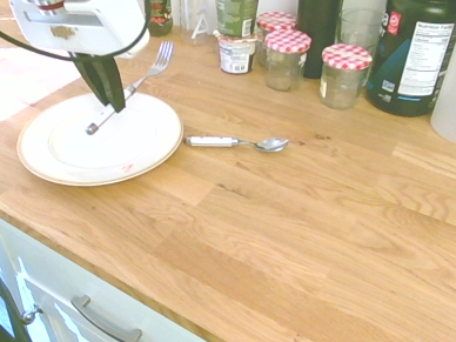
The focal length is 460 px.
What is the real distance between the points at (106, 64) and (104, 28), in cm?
7.4
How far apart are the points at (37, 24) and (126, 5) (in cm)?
15.1
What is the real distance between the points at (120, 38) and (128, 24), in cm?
1.7
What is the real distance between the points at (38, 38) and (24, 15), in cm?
3.1
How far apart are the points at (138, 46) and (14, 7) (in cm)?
18.8
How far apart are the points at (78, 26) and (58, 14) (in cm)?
3.3
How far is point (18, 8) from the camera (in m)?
0.575
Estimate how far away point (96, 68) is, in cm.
58.1
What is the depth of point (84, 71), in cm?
60.1
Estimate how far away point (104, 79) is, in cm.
58.8
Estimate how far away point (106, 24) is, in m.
0.500
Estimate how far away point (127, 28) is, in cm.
49.6
